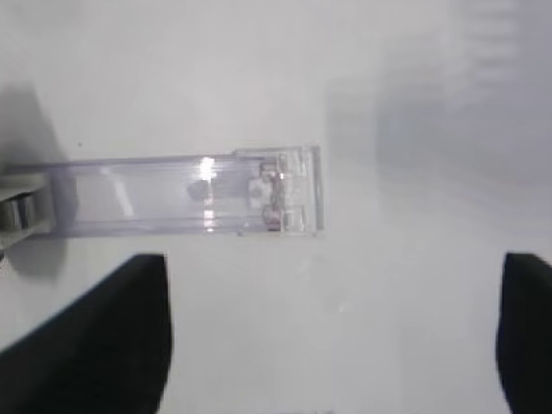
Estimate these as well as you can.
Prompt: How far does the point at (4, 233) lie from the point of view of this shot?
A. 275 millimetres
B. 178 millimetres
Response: A

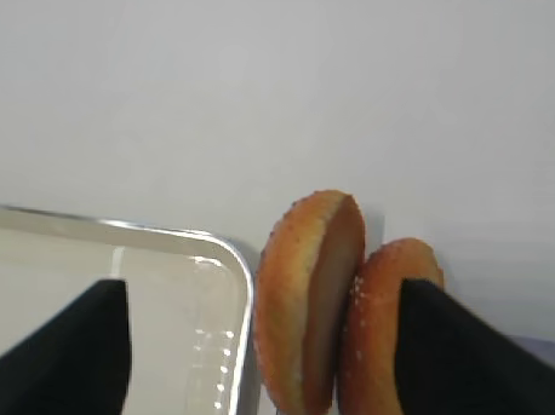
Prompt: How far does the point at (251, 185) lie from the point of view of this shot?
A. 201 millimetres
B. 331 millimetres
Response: B

